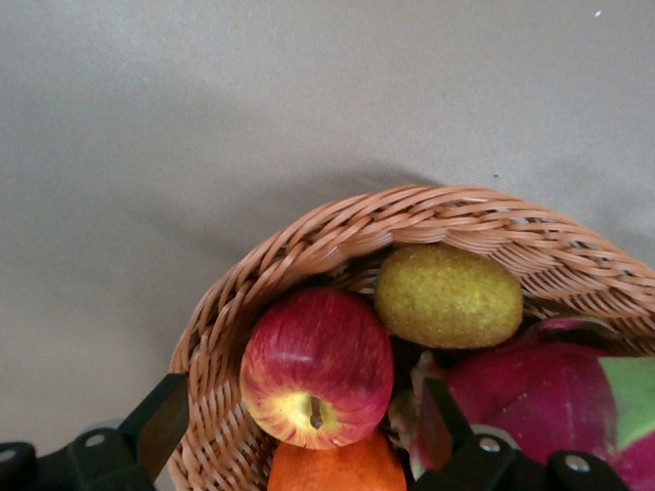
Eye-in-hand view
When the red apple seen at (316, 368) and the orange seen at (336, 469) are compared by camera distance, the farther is the orange.
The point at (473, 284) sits 7 in from the camera.
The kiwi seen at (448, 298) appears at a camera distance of 7 in.
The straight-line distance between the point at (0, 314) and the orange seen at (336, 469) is 9 in.
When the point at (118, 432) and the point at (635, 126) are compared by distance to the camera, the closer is the point at (118, 432).
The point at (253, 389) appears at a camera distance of 7 in.
